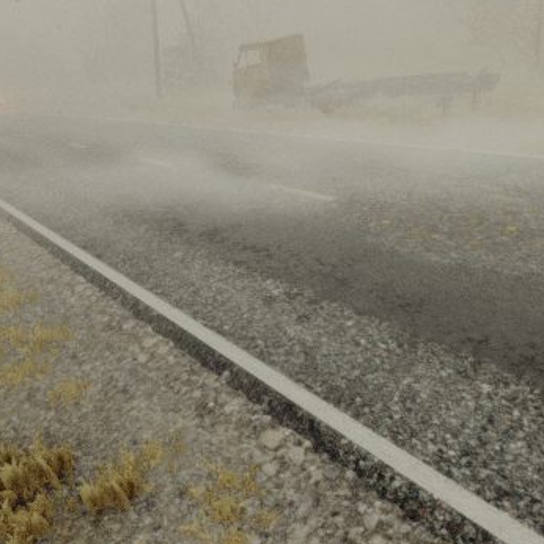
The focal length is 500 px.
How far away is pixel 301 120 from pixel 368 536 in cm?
1337

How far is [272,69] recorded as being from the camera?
1588cm

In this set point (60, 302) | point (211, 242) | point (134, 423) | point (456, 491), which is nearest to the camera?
point (456, 491)

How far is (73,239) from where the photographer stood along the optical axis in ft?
27.8

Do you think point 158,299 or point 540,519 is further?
point 158,299

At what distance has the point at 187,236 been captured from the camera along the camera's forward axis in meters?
7.88

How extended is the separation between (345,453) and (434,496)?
26.1 inches

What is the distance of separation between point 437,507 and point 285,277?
314 centimetres

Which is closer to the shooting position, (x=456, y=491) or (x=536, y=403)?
(x=456, y=491)

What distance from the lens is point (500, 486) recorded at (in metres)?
3.84

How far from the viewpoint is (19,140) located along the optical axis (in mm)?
18190

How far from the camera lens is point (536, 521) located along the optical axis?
3.63m

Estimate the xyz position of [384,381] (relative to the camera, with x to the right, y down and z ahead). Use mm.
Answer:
(920, 887, 4744)

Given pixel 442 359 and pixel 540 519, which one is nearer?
pixel 540 519

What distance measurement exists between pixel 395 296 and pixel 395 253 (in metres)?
0.96

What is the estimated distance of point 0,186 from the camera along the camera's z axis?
40.8 feet

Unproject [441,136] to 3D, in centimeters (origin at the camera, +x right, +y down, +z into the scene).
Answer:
(390, -327, 1220)

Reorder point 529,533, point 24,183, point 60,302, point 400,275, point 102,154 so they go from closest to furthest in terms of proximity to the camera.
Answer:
1. point 529,533
2. point 400,275
3. point 60,302
4. point 24,183
5. point 102,154

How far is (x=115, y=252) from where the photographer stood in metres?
7.77

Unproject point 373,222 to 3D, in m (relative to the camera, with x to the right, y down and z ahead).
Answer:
(1.41, -0.76, 7.49)

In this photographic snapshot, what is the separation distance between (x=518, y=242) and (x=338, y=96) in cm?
1013

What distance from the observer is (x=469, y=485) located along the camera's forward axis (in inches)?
152
